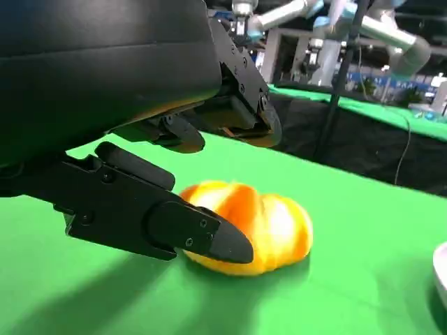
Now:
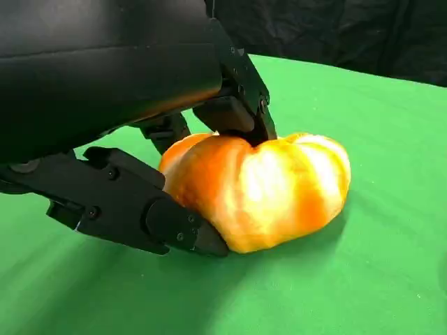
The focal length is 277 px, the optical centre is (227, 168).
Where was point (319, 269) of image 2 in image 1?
[298, 288]
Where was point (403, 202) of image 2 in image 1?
[347, 249]
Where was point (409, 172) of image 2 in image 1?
[348, 230]
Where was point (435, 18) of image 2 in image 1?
[351, 130]
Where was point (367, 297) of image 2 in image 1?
[333, 305]
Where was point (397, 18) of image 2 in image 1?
[326, 126]
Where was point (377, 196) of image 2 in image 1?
[329, 244]
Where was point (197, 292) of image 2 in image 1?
[213, 301]
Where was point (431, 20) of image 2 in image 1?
[349, 131]
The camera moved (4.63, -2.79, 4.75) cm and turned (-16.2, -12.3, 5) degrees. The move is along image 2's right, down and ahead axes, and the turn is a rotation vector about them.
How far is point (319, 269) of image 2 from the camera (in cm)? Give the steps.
Match in image 1: (298, 288)
Lens distortion: small
With the camera's turn undone = (298, 288) rotated by (16.2, 12.3, -5) degrees = (365, 200)
Disparity in y = 200 − 269 = -69 px
Pixels from centre = 200 − 168 = 32 px
Depth = (focal length × move down − pixels from centre × move ahead) / disparity = (277 × (-2.79) − 32 × 4.75) / (-69) = (-772.83 − 152) / (-69) = -924.83 / (-69) = 13.4 cm
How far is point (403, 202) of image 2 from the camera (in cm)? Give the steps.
Match in image 1: (347, 249)
Lens distortion: small
With the camera's turn undone = (347, 249) rotated by (16.2, 12.3, -5) degrees = (424, 159)
Disparity in y = 159 − 202 = -43 px
Pixels from centre = 159 − 168 = -9 px
Depth = (focal length × move down − pixels from centre × move ahead) / disparity = (277 × (-2.79) − (-9) × 4.75) / (-43) = (-772.83 − (-42.75)) / (-43) = -730.08 / (-43) = 17.0 cm
